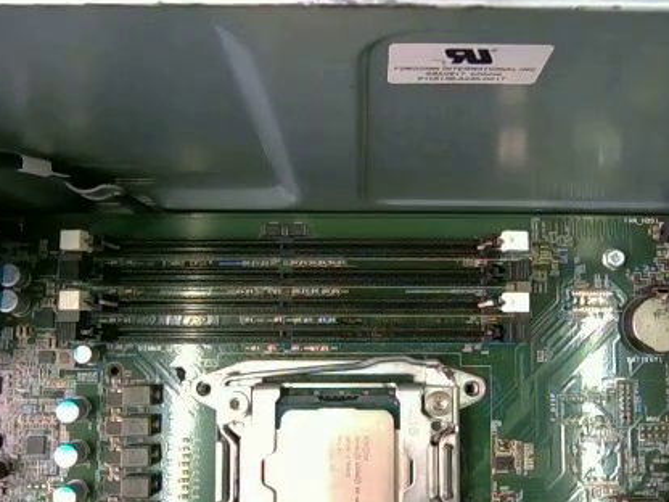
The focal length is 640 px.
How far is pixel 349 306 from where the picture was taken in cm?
22.5

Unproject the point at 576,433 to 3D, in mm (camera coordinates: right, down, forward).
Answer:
(85, 64, 215)

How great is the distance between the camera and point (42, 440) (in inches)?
8.76

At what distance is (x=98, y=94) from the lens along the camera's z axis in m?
0.148

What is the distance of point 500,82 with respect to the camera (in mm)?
131

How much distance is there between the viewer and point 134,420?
0.216m

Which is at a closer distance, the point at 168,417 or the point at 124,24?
the point at 124,24

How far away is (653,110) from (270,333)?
14.0 cm

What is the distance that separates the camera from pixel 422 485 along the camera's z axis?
208 mm

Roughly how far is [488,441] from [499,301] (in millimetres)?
50

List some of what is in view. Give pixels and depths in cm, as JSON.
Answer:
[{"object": "coin battery", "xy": [655, 319], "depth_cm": 21.5}, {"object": "thin metal lever", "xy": [230, 480], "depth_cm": 21.3}, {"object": "cpu cover", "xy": [336, 391], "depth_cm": 21.9}]

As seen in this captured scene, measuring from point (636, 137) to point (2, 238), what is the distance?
0.695 feet

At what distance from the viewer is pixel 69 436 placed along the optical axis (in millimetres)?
222

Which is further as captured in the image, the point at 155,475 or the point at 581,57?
the point at 155,475

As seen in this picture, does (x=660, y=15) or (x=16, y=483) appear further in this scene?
(x=16, y=483)

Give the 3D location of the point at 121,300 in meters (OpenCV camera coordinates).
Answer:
(-0.074, 0.018, 0.227)

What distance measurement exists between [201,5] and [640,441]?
204mm

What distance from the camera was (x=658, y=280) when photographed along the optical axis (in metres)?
0.223
